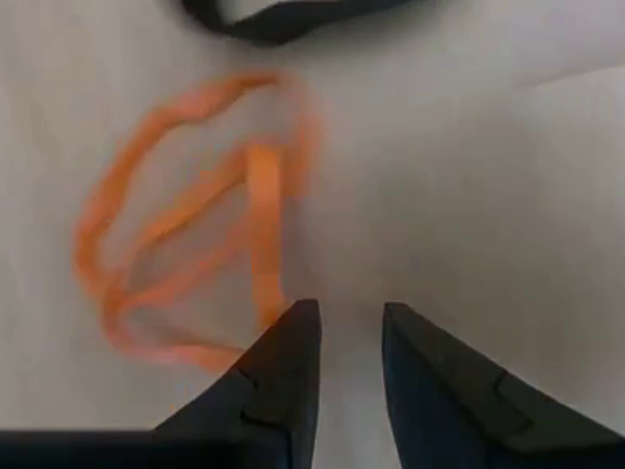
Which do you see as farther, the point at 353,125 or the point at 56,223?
the point at 56,223

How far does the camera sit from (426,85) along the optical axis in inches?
3.95

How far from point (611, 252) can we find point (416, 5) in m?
0.06

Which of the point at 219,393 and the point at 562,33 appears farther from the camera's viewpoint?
the point at 562,33

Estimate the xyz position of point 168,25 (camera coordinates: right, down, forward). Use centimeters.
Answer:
(-3.3, -4.7, 11.8)

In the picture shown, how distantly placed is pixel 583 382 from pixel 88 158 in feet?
0.40

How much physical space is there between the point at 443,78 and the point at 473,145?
0.01 meters

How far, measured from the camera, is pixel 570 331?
0.10m

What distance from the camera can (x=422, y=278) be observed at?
0.351ft

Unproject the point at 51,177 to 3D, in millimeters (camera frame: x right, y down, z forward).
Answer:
(-69, -15, 137)

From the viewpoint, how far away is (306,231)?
11.4cm

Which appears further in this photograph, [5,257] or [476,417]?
[5,257]

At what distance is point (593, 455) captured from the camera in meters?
0.04

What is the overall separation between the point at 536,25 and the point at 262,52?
53mm

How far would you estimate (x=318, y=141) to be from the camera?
0.11m

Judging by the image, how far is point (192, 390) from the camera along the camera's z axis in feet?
0.43

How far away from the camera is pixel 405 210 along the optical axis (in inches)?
4.17
